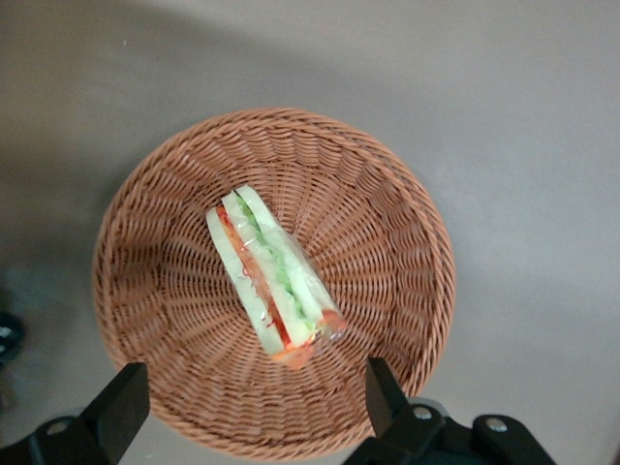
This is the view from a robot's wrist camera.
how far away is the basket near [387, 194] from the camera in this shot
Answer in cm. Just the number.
30.3

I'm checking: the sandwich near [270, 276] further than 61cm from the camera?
no

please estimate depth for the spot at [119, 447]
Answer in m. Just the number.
0.120

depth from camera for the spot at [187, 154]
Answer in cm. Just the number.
29.4

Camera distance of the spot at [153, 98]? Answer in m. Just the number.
0.334

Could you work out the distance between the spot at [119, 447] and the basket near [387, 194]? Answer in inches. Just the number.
9.6

